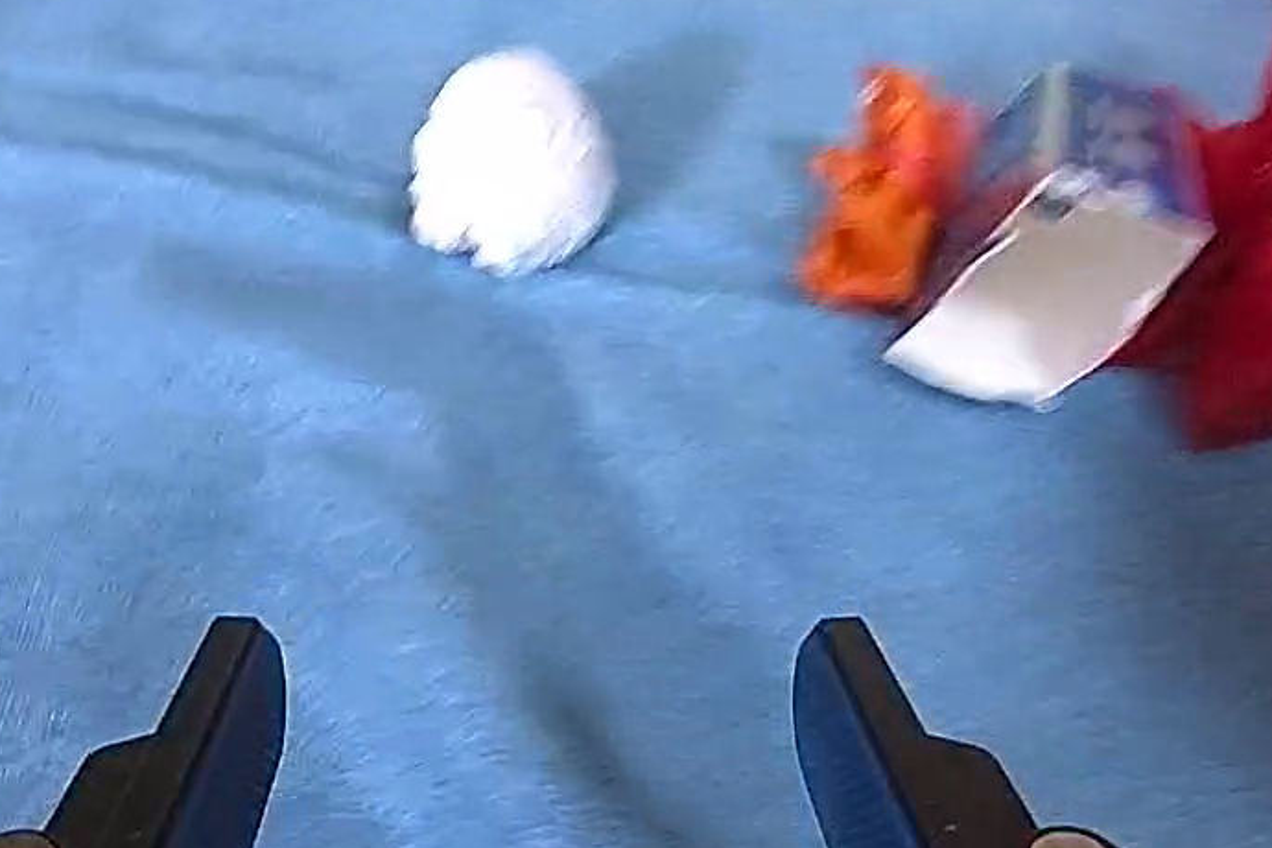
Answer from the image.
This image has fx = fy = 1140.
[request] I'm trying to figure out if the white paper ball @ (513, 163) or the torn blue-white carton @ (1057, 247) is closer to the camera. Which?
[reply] the torn blue-white carton
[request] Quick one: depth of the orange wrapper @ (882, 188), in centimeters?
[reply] 26.6 cm
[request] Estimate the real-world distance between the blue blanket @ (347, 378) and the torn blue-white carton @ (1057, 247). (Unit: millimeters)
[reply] 160 mm
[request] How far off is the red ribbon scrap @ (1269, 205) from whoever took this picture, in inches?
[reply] 9.0 in
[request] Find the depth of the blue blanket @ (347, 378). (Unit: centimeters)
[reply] 25.7 cm
